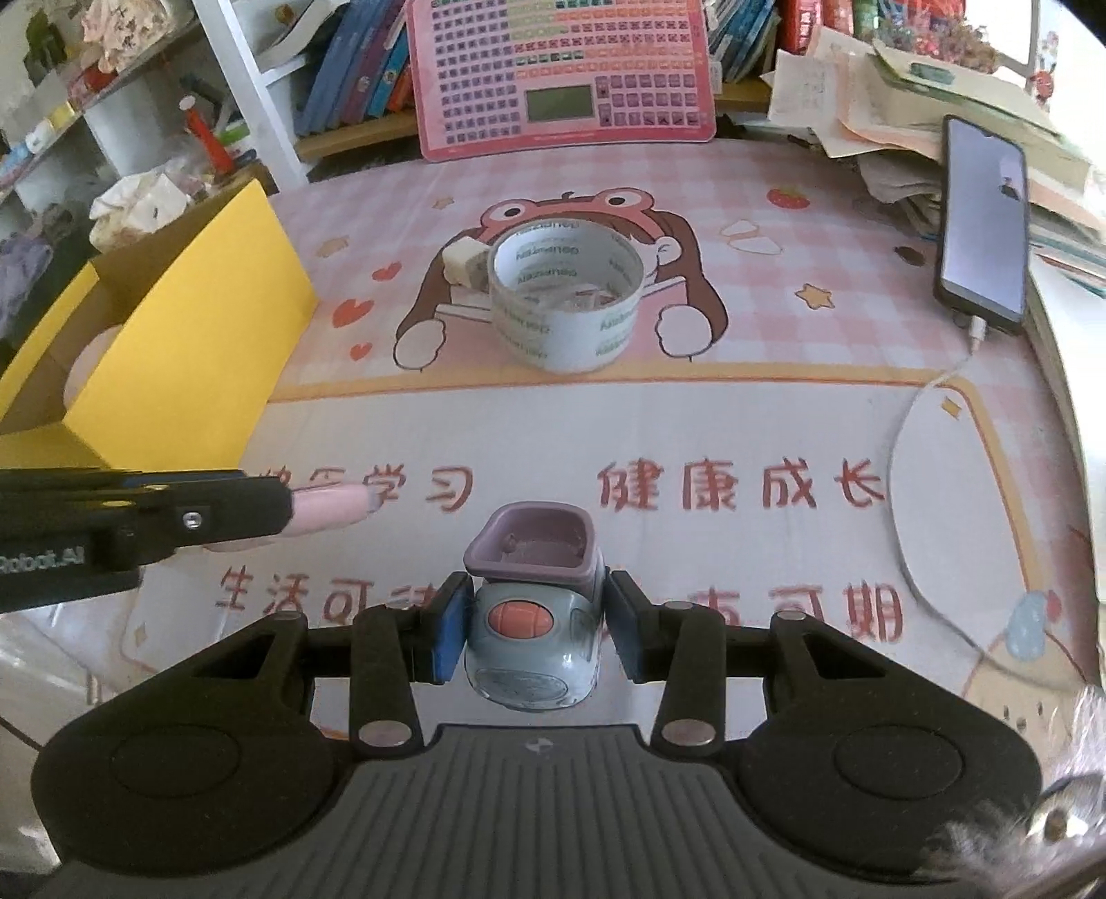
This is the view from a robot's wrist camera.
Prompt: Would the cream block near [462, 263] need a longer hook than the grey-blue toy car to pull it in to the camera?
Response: yes

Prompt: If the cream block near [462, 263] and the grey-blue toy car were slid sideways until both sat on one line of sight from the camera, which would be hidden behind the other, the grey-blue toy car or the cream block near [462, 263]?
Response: the cream block

